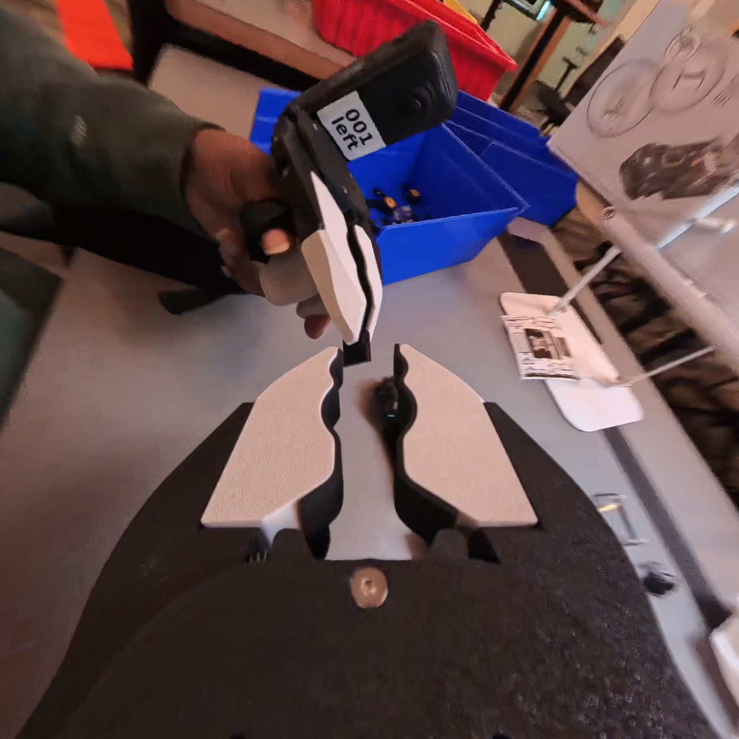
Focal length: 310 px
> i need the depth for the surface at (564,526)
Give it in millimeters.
62 mm
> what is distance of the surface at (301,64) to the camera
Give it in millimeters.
546 mm
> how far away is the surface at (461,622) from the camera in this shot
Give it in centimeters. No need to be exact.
5 cm
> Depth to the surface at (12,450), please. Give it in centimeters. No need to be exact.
18 cm
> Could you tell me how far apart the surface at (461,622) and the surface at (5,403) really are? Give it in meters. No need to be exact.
0.29 m
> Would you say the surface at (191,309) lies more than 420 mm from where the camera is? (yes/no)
no
